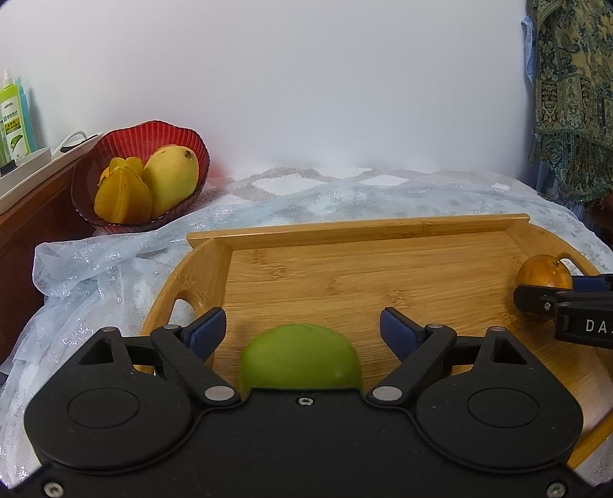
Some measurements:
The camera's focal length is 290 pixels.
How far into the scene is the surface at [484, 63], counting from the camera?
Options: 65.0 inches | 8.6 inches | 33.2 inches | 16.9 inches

16.9 inches

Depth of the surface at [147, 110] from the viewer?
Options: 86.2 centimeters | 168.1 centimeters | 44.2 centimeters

44.2 centimeters

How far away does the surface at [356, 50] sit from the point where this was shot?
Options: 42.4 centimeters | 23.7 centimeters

42.4 centimeters

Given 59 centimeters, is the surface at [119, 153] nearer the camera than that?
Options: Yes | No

Yes

